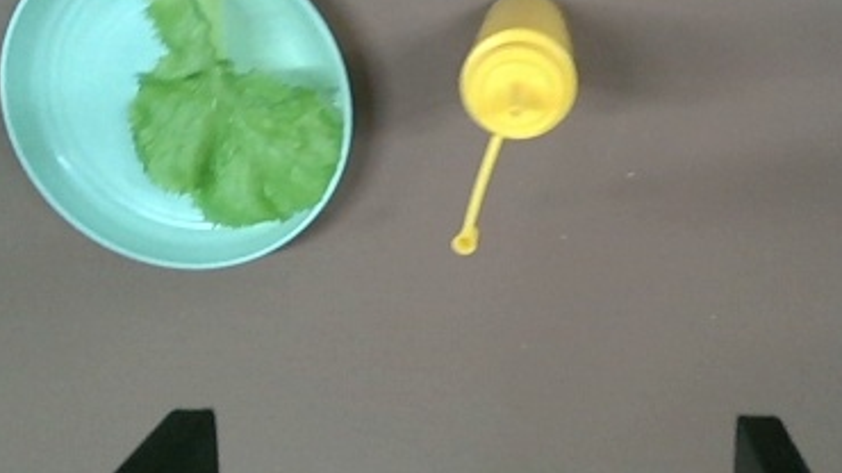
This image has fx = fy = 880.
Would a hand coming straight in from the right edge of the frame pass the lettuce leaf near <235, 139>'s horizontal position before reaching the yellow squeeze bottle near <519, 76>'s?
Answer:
no
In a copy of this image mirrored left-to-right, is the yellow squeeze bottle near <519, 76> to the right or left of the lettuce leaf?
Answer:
left
